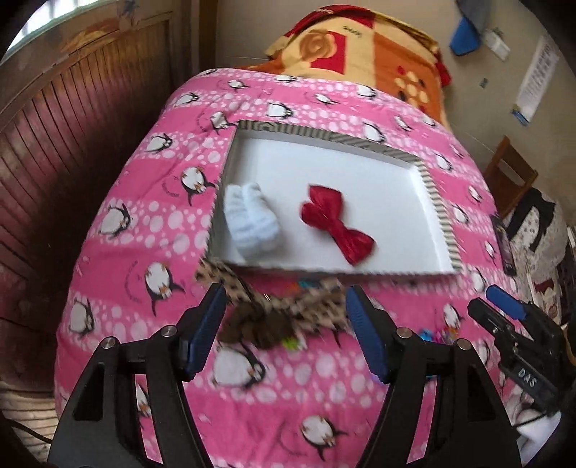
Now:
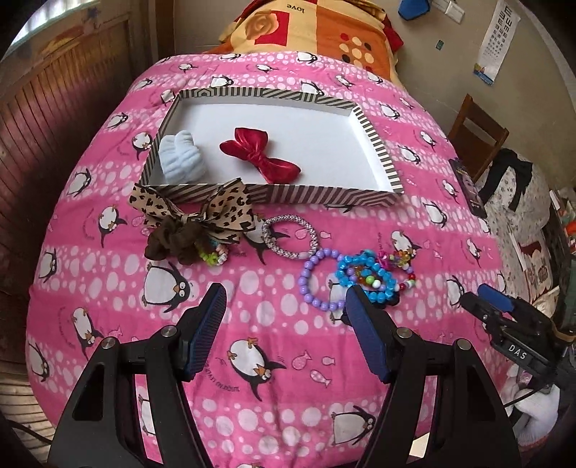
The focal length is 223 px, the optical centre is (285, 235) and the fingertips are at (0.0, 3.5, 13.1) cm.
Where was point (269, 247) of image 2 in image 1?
[346, 331]
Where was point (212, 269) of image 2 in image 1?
[291, 354]
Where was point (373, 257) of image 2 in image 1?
[430, 337]
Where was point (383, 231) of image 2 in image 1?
[437, 305]
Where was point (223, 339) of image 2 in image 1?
[297, 415]
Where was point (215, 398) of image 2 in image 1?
[284, 462]
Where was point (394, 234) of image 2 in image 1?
[445, 307]
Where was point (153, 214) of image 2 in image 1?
[228, 297]
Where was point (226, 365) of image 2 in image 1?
[298, 437]
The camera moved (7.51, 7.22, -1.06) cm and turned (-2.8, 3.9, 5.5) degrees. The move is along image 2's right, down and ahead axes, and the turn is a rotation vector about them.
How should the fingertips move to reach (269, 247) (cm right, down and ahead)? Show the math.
In image 1: (346, 331)
Lens distortion: too large to triangulate
Depth by eye ~ 23.2 cm
Right of the camera = (x - centre x) * depth / focal length = (269 - 285) * 23.2 / 223 = -1.7 cm
Down from the camera = (y - centre y) * depth / focal length = (247 - 235) * 23.2 / 223 = 1.2 cm
From the fingertips = (right, down, depth) - fingertips = (-1.7, 1.2, 23.2) - (0.0, 3.5, 13.1) = (-1.7, -2.3, 10.1) cm
Between the fingers? no
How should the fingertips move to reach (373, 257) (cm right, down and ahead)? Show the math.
In image 1: (430, 337)
Lens distortion: too large to triangulate
Depth by eye ~ 23.8 cm
Right of the camera ~ 10.1 cm
Down from the camera ~ 2.5 cm
From the fingertips = (right, down, depth) - fingertips = (10.1, 2.5, 23.8) - (0.0, 3.5, 13.1) = (10.1, -1.0, 10.7) cm
Between the fingers? no
